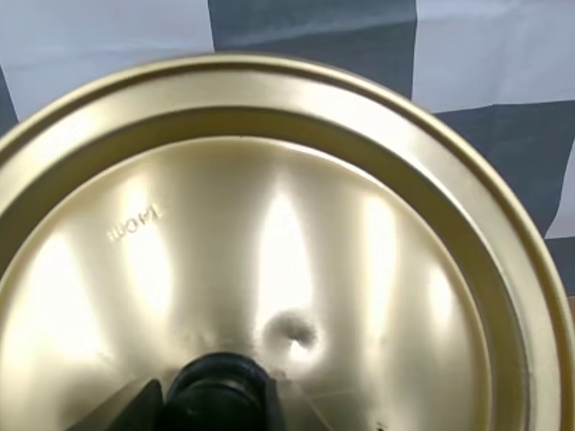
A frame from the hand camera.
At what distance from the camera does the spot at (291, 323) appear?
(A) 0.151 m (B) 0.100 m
A
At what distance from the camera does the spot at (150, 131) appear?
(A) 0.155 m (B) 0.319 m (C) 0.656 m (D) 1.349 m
A
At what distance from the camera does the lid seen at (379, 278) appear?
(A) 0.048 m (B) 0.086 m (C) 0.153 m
C
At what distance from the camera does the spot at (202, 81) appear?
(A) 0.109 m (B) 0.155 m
B
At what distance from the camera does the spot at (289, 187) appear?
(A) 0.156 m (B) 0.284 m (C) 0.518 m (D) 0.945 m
A
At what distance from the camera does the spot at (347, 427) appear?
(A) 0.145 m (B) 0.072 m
A
